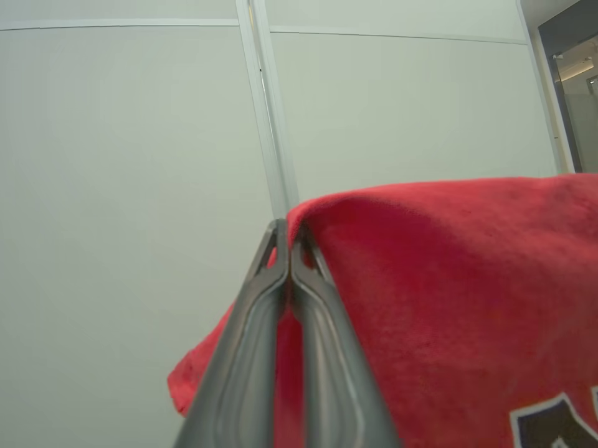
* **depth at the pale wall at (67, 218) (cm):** 53
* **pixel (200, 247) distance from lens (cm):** 61
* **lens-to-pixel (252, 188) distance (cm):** 66
